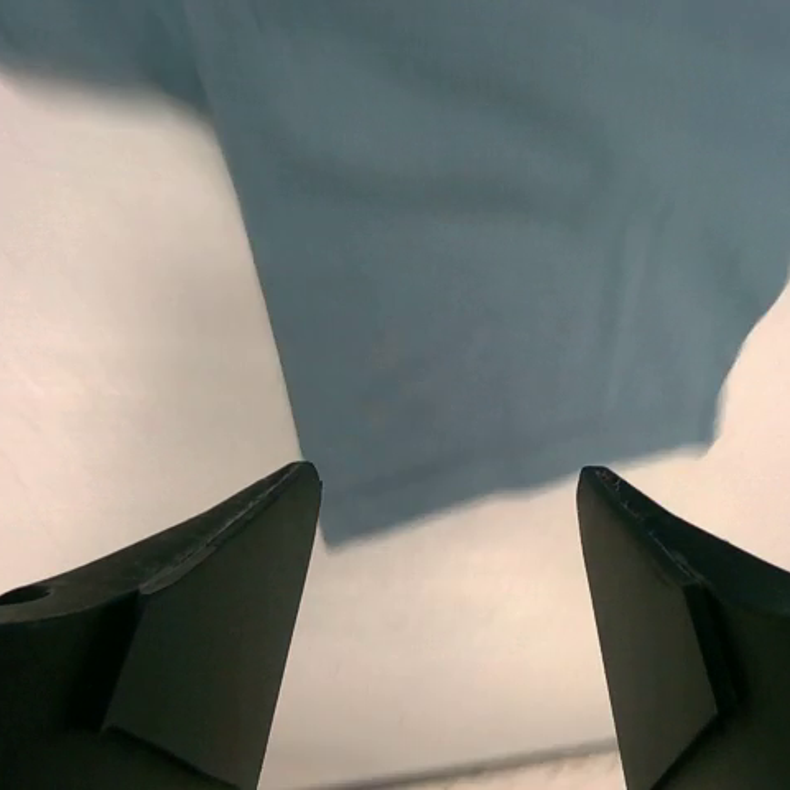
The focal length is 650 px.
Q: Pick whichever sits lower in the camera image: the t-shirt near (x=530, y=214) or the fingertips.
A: The fingertips.
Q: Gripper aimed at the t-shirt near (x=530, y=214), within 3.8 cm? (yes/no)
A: Yes.
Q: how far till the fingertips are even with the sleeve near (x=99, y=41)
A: 9.1 cm.
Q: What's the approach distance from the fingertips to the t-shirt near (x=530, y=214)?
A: 10.8 cm.
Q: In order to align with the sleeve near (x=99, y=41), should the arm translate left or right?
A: Left.
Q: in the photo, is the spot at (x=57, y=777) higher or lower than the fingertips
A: Lower.
